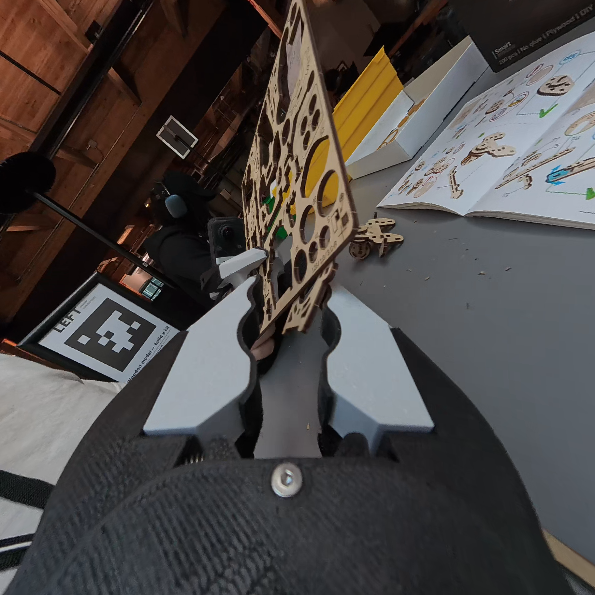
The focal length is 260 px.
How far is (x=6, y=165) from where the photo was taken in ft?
4.166

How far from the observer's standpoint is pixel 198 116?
4.453 m

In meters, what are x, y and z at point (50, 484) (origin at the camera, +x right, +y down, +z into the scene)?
(-0.172, 0.130, 0.179)

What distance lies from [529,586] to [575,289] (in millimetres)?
111

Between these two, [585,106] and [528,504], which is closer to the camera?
[528,504]

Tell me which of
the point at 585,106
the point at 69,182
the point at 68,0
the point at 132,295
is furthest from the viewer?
the point at 69,182

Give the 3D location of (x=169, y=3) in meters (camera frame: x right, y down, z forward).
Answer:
(-1.695, -3.890, 3.426)

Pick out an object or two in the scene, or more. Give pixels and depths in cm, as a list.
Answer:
- sheet (300, 174): 14.1 cm
- yellow bin (368, 96): 49.2 cm
- open booklet (520, 160): 17.0 cm
- small tan wooden wheeled assembly (375, 236): 24.1 cm
- white box (419, 120): 31.5 cm

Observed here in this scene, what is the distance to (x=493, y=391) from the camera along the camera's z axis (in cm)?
10.8

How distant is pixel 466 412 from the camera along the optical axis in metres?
0.067

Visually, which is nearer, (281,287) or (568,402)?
(568,402)

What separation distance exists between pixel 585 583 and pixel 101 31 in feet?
15.111

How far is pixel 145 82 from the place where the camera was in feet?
13.434

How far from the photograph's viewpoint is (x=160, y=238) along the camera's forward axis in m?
1.201

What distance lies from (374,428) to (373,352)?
2.6 cm

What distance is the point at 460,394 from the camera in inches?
2.83

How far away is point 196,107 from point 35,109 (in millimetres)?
2195

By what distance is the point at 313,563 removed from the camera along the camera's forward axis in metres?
0.041
